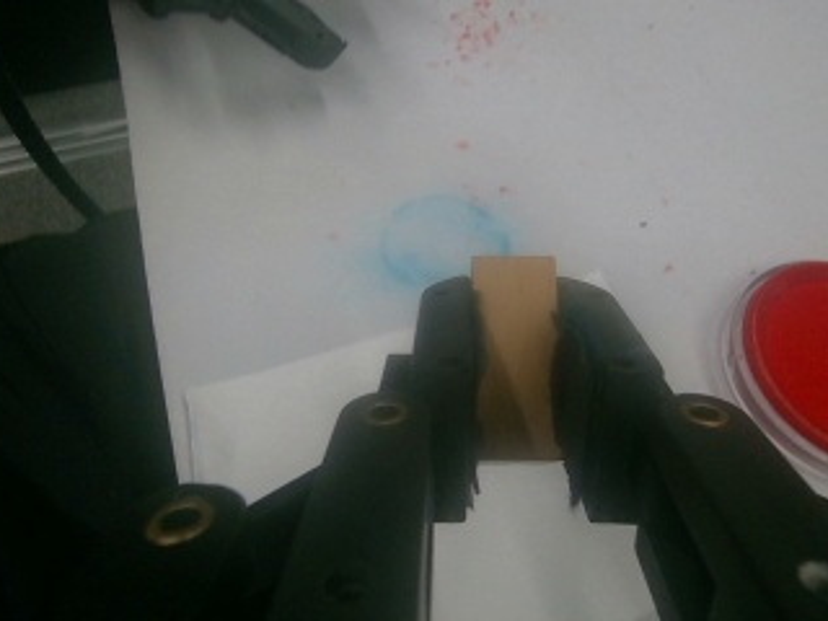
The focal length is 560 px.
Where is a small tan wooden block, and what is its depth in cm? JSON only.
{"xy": [511, 278], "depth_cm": 10.4}
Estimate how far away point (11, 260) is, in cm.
26.5
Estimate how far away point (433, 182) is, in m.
0.229
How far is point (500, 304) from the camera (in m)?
0.103
